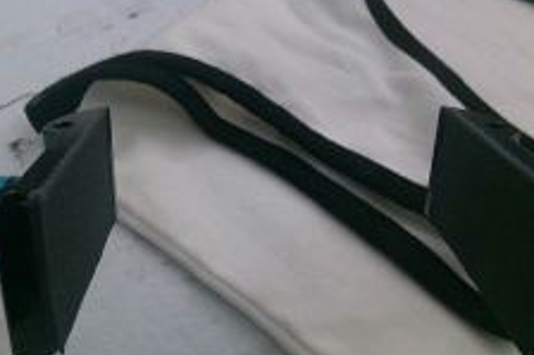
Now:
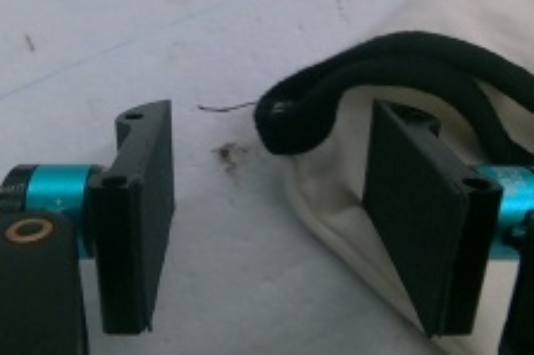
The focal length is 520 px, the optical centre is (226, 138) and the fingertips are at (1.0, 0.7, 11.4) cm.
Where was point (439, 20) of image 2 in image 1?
[164, 43]
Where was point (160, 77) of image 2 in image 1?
out of view
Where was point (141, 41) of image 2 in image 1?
out of view
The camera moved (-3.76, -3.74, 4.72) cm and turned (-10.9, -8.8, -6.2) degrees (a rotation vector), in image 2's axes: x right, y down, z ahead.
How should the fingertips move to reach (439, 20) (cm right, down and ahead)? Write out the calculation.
In image 1: (164, 43)
Lens distortion: small
Corrected for the turn = (164, 43) rotated by (10.9, 8.8, 6.2) degrees = (260, -66)
Disparity in x = 260 − 439 = -179 px
Pixels from centre = 260 − 226 = 34 px
Depth = (focal length × move right − pixels from centre × move ahead) / disparity = (520 × (-3.76) − 34 × 4.72) / (-179) = (-1955.2 − 160.48) / (-179) = -2115.68 / (-179) = 11.8 cm
Right of the camera = (x − centre x) × depth / focal length = (439 − 226) × 11.8 / 520 = 4.8 cm
Down from the camera = (y − centre y) × depth / focal length = (20 − 138) × 11.8 / 520 = -2.7 cm
Offset = (right, down, depth) − fingertips = (4.8, -2.7, 11.8) − (1.0, 0.7, 11.4) = (3.8, -3.4, 0.4) cm
Is that point where the fingertips would close? no
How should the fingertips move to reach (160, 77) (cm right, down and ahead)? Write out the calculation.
In image 1: out of view, so can't triangulate
Depth by eye ≈ 12.6 cm
Right of the camera = (x − centre x) × depth / focal length = (160 − 226) × 12.6 / 520 = -1.6 cm
Down from the camera = (y − centre y) × depth / focal length = (77 − 138) × 12.6 / 520 = -1.5 cm
Offset = (right, down, depth) − fingertips = (-1.6, -1.5, 12.6) − (1.0, 0.7, 11.4) = (-2.6, -2.2, 1.2) cm
Is that point where the fingertips would close? no
